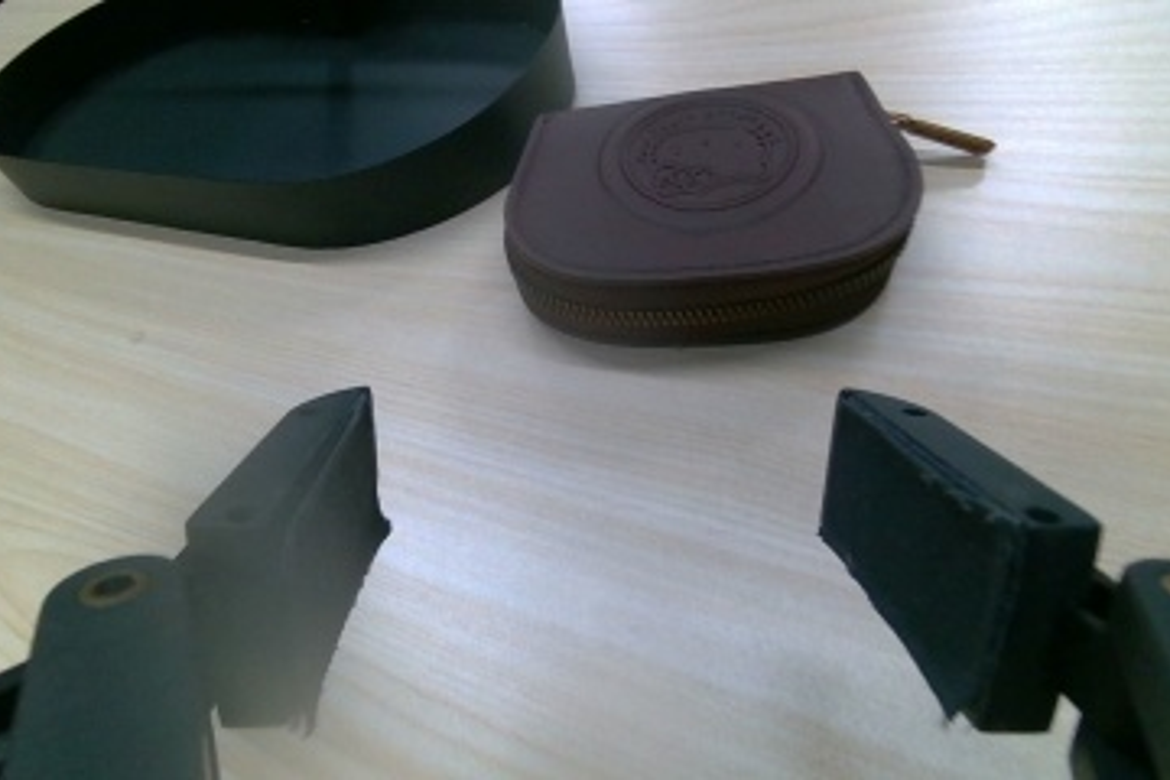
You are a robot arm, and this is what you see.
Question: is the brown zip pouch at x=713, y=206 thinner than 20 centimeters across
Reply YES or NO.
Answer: YES

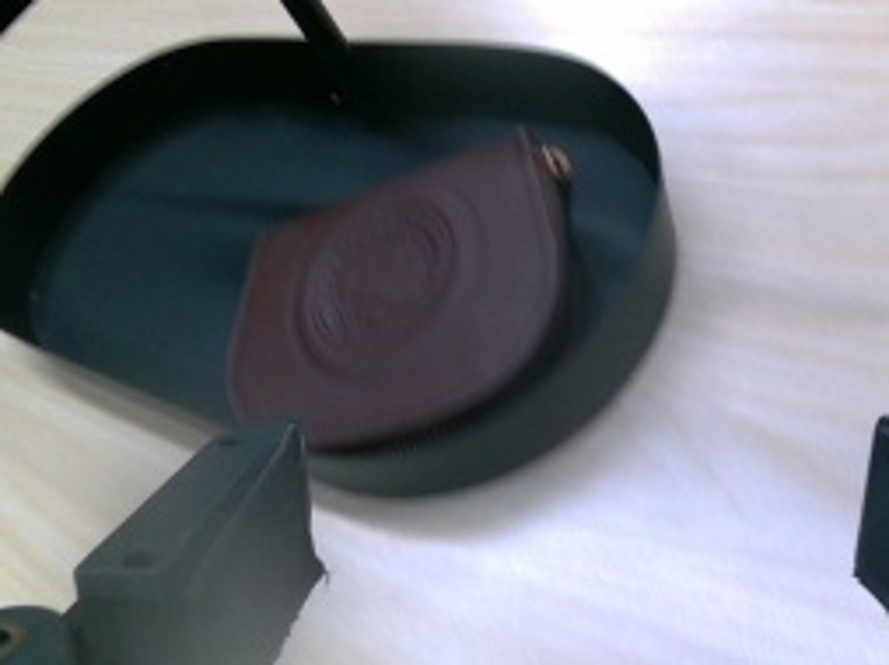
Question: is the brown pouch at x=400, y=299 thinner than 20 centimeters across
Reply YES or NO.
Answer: YES

